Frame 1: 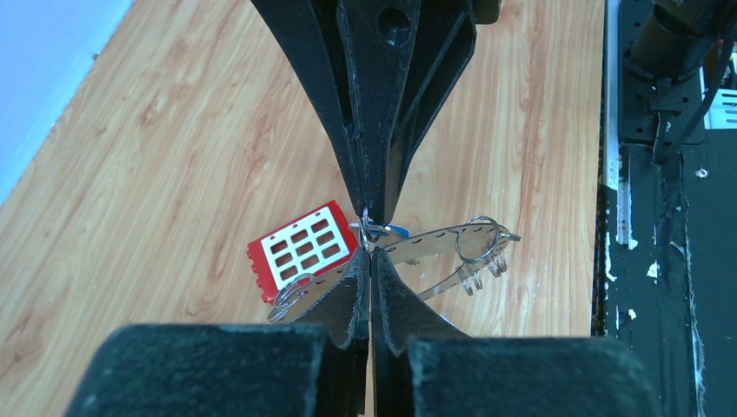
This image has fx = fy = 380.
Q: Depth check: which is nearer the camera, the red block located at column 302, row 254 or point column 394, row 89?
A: Point column 394, row 89
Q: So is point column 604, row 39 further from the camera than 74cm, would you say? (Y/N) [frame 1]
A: N
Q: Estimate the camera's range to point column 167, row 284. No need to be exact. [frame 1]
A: 40cm
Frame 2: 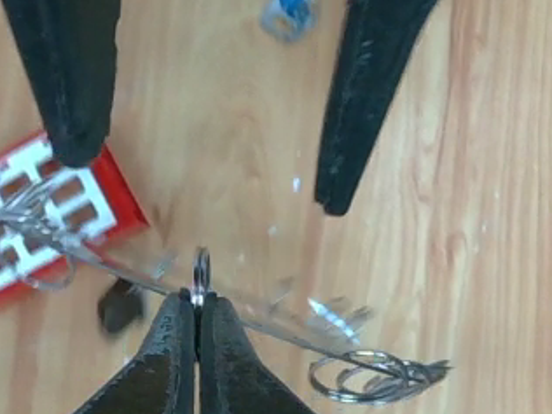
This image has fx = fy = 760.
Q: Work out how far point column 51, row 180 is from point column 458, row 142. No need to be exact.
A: 20cm
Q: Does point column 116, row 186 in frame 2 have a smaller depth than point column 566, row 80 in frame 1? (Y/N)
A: Y
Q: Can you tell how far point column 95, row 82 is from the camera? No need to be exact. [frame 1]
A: 55cm
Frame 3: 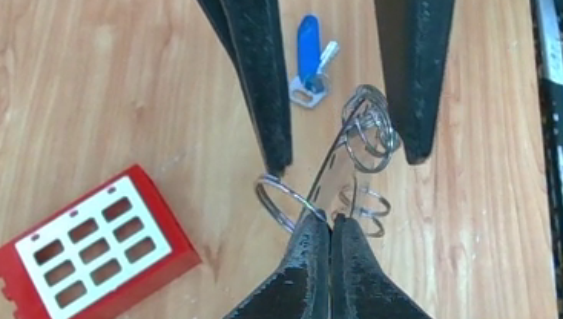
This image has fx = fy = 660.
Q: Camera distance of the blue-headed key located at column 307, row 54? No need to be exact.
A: 44cm
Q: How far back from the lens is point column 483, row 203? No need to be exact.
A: 40cm
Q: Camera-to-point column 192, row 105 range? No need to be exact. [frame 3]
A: 44cm
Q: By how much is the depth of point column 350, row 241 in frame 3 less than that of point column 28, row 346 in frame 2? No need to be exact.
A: 25cm
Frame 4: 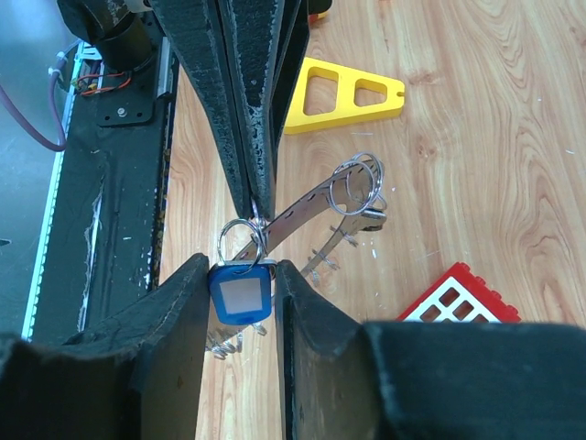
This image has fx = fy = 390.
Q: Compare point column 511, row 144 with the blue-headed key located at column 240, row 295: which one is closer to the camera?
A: The blue-headed key located at column 240, row 295
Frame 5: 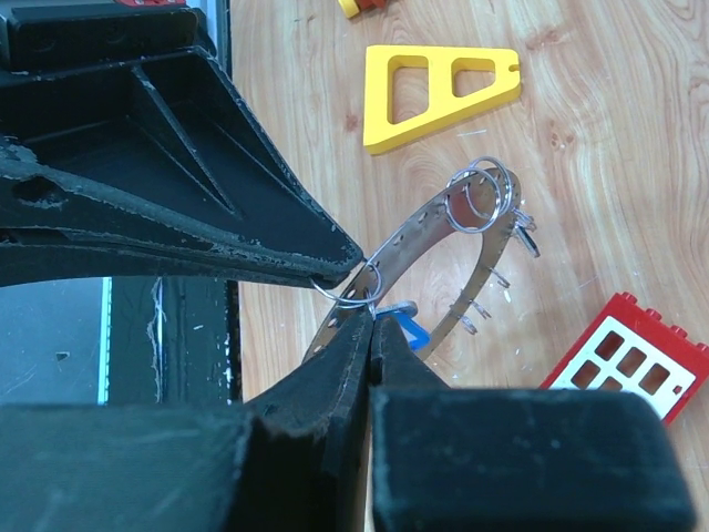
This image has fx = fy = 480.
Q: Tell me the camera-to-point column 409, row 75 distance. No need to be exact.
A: 40cm
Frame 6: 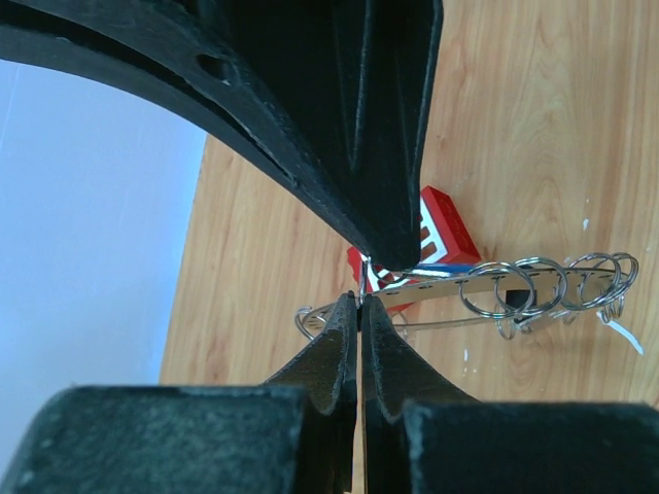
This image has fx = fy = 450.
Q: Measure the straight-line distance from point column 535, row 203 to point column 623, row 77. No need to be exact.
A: 10cm
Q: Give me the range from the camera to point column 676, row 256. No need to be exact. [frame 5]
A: 29cm
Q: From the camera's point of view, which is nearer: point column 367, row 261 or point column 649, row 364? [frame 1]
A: Point column 367, row 261
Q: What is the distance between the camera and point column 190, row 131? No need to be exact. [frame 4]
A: 44cm
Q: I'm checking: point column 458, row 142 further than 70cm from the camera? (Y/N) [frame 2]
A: N
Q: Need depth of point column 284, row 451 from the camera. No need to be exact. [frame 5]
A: 5cm
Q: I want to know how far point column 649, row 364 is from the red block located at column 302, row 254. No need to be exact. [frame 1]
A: 30cm
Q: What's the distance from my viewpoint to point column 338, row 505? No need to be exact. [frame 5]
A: 7cm
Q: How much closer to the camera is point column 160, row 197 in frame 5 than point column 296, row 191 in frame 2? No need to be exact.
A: 26cm
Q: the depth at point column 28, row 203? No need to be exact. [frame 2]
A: 35cm
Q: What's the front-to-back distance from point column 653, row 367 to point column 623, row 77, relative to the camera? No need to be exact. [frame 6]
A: 4cm
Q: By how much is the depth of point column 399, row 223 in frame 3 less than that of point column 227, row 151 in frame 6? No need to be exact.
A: 25cm
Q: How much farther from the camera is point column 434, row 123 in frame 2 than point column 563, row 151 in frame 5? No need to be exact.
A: 5cm
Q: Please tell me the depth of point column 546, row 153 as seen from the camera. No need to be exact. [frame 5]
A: 34cm
